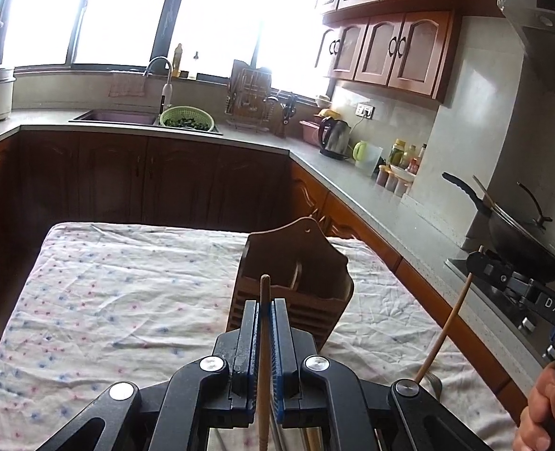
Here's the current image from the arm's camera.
**From where this photo was taken, how far away is pixel (76, 58)? Tell me briefly.**
Pixel (76, 58) sits about 143 cm away.

**How far is pixel (204, 409) from where the picture was taken? Tell me briefly.**
Pixel (204, 409) sits about 6 cm away.

**So how far away from us is pixel (188, 389) in this picture? Tell me briefly.**
It's roughly 7 cm from the lens.

**How far from the camera would you say pixel (165, 144) is? Tell me briefly.**
I'd say 127 cm.

**Estimate the camera's range to pixel (509, 171). Tell me briefly.**
Pixel (509, 171) sits about 76 cm away.

**For this image, is pixel (279, 216) less than 60 cm away from the camera? True or false?**
false

**Depth to pixel (203, 164), please. Tell me briefly.**
139 cm from the camera.

